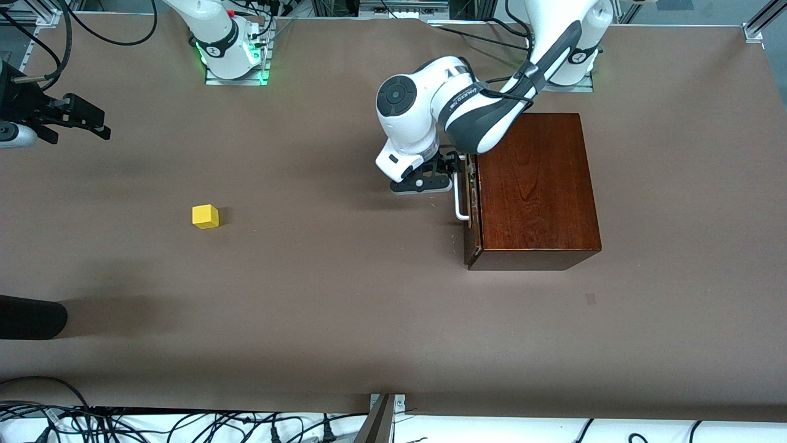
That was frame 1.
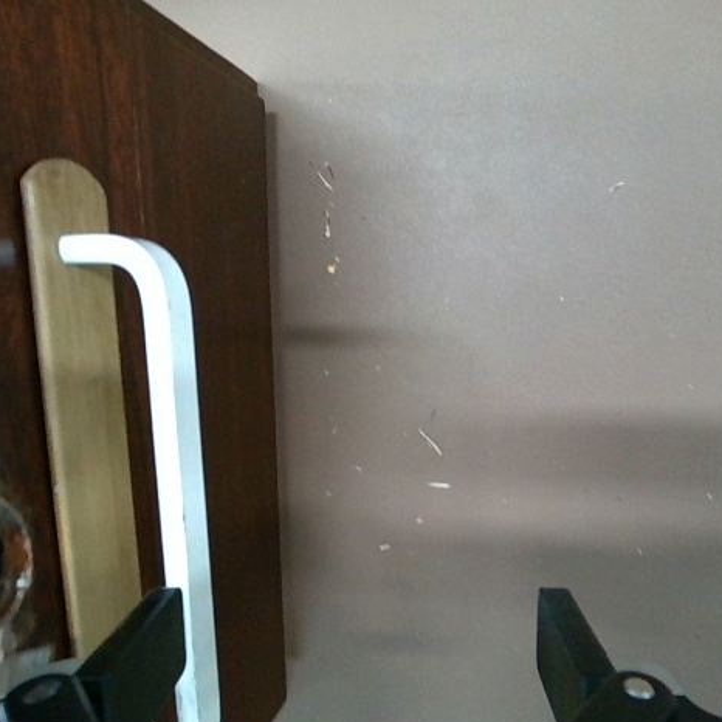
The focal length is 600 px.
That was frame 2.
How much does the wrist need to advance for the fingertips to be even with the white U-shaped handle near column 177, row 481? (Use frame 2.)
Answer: Approx. 0.4 in
